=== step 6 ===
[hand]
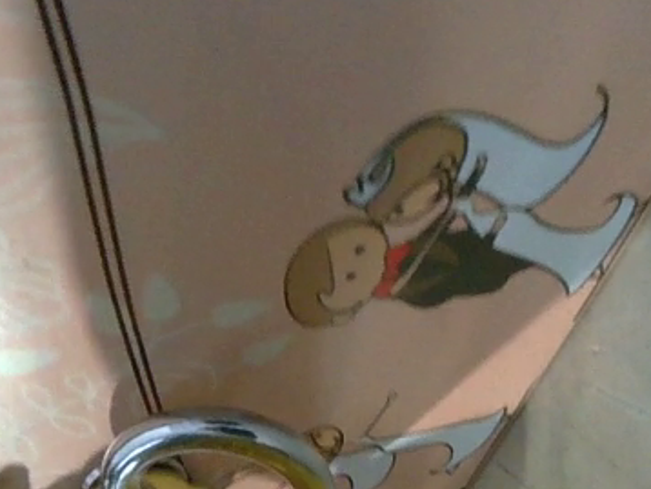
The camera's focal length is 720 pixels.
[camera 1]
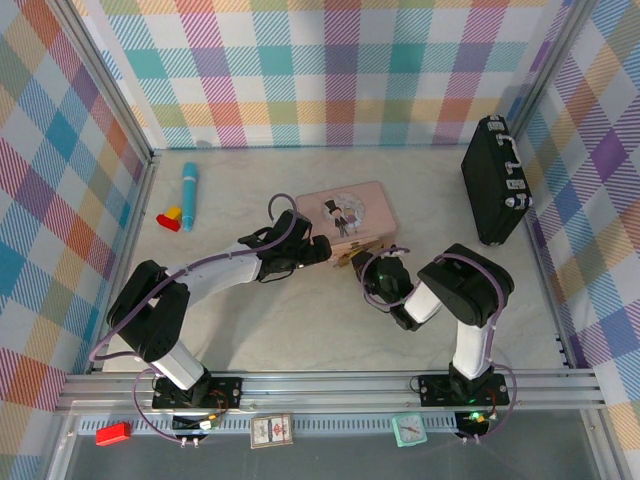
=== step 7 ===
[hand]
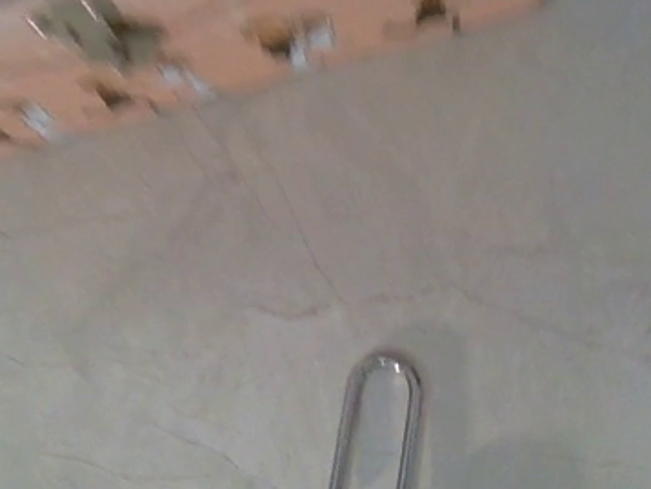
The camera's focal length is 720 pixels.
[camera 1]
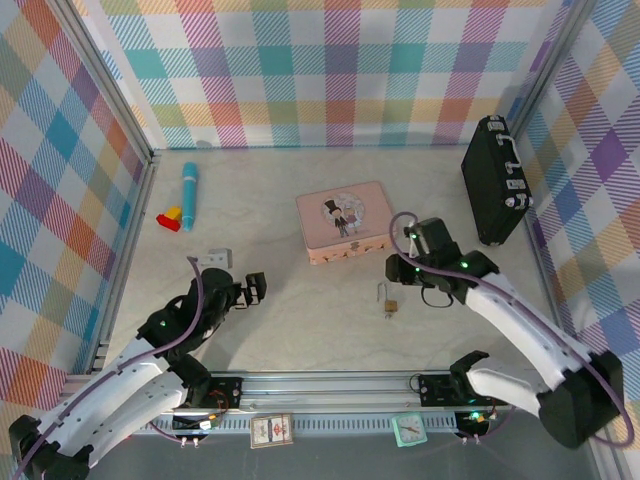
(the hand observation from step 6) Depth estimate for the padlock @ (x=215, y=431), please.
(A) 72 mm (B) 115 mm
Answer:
(A) 72 mm
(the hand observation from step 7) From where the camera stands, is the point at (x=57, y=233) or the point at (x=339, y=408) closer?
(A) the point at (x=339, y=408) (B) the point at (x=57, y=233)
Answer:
(A) the point at (x=339, y=408)
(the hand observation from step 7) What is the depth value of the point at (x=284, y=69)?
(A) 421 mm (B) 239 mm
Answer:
(B) 239 mm
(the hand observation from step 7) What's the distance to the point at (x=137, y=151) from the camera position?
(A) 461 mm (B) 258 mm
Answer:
(B) 258 mm
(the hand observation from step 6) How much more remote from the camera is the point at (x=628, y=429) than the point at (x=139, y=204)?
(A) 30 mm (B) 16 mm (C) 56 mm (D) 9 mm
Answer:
(A) 30 mm
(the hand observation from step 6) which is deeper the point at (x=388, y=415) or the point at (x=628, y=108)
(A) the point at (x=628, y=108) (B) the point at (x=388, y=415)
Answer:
(B) the point at (x=388, y=415)
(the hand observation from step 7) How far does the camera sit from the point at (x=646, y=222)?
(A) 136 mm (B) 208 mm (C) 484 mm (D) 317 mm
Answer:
(B) 208 mm
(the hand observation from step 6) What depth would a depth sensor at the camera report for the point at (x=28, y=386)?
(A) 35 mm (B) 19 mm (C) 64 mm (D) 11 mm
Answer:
(C) 64 mm
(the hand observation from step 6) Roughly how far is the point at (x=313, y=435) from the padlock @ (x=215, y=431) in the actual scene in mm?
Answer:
17 mm
